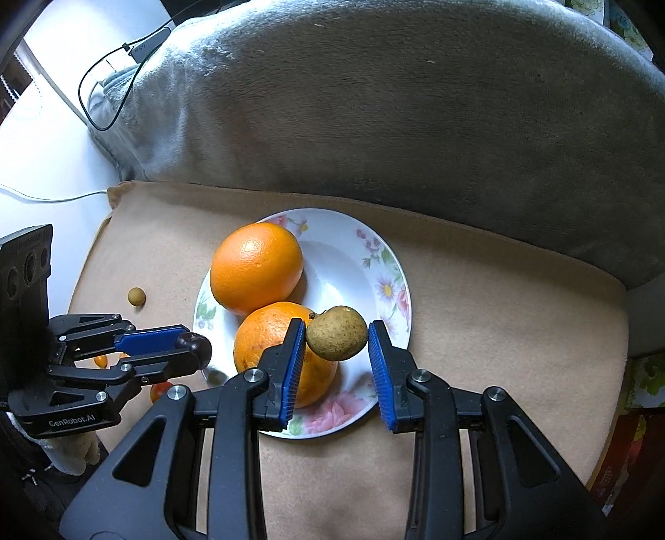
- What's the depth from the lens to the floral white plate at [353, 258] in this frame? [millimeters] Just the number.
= 196
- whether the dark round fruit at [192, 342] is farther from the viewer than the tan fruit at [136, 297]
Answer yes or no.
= no
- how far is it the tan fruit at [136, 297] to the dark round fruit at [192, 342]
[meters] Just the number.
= 0.193
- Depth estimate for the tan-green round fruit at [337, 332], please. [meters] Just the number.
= 0.112
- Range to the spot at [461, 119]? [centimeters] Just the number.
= 10.6
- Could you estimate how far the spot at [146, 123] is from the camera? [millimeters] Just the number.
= 196
